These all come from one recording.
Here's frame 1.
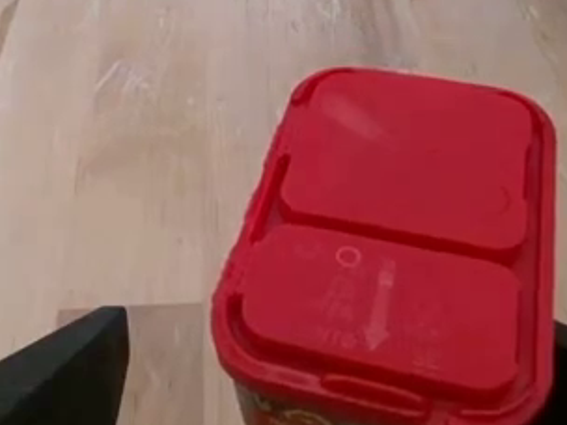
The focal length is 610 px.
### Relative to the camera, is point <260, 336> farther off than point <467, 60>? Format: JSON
{"result": false}

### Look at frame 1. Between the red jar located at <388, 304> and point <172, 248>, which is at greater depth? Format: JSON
{"result": "point <172, 248>"}

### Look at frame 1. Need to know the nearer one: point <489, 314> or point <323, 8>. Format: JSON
{"result": "point <489, 314>"}

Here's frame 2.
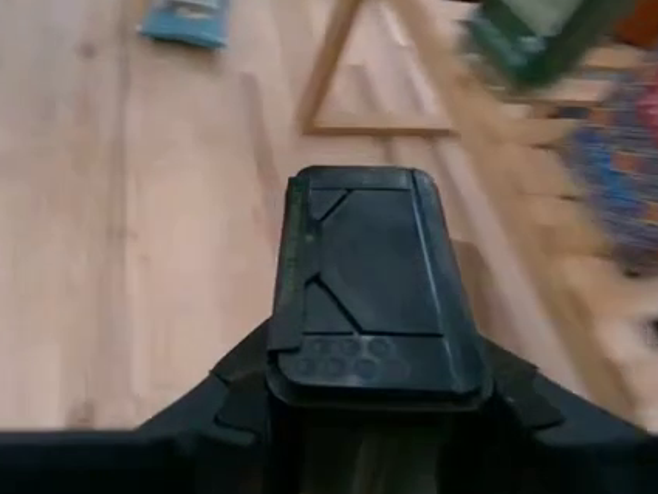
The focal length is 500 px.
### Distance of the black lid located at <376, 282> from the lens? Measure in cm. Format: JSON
{"result_cm": 8.5}

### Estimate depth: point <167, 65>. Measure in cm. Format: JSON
{"result_cm": 40.9}

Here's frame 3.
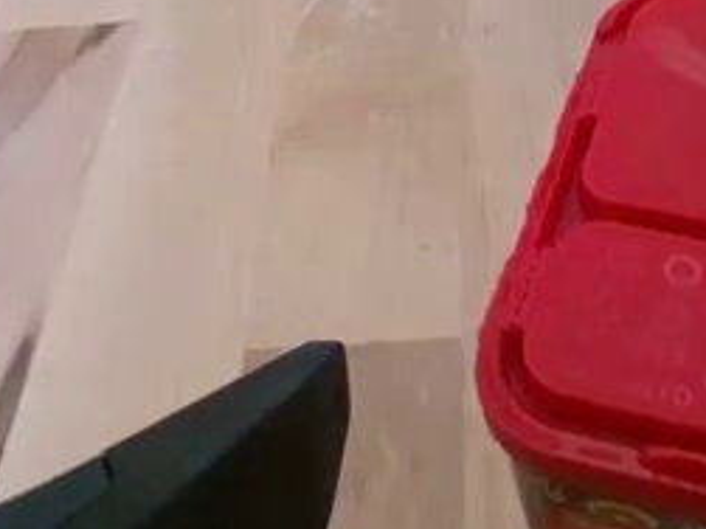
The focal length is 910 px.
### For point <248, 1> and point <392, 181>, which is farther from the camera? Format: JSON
{"result": "point <248, 1>"}

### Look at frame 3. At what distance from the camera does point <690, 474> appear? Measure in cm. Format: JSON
{"result_cm": 7.4}

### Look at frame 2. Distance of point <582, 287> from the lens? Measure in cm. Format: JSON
{"result_cm": 18.1}

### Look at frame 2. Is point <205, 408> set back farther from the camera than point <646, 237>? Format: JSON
{"result": false}

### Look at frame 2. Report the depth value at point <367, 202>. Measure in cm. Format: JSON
{"result_cm": 10.1}

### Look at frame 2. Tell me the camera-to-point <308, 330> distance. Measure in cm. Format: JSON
{"result_cm": 7.7}

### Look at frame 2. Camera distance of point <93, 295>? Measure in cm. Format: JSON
{"result_cm": 29.1}

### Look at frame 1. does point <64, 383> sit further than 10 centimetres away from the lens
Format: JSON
{"result": false}

